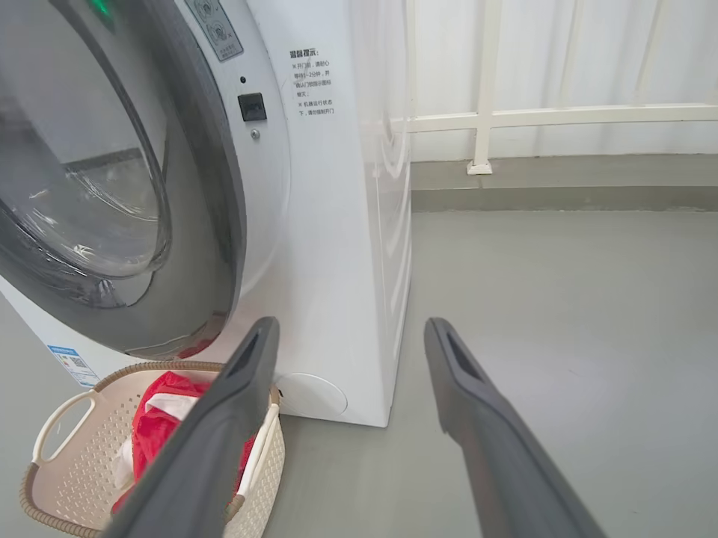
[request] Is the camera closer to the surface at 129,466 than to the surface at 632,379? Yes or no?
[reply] Yes
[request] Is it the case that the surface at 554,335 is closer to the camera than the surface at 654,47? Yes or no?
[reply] Yes
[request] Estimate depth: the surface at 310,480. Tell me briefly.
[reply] That's 0.505 m.
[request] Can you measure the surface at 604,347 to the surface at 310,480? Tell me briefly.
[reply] It comes to 0.563 m.
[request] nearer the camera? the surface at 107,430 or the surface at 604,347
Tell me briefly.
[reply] The closer one is the surface at 107,430.
